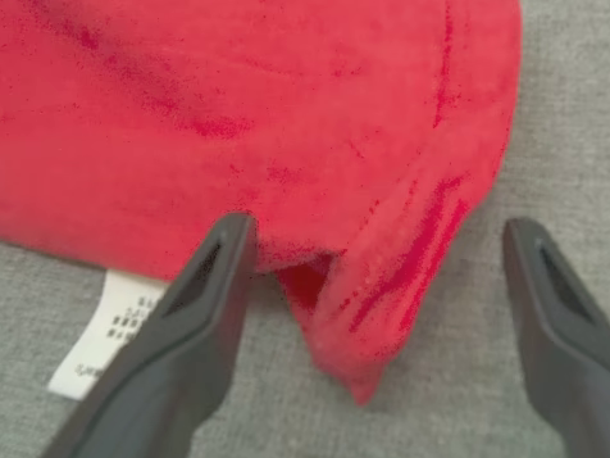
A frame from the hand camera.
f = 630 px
<question>i need the depth for pixel (226, 125)
Answer in a sentence.</question>
<answer>Its depth is about 0.14 m.</answer>
<question>Report the depth value at pixel (285, 398). Tell me briefly.</question>
<answer>About 0.12 m.</answer>
<question>Pixel (8, 240) further away than pixel (485, 103)?</question>
<answer>Yes</answer>
<question>what is distance of pixel (65, 64) to the camera
Answer in a sentence.</question>
<answer>It's roughly 0.16 m from the lens.</answer>
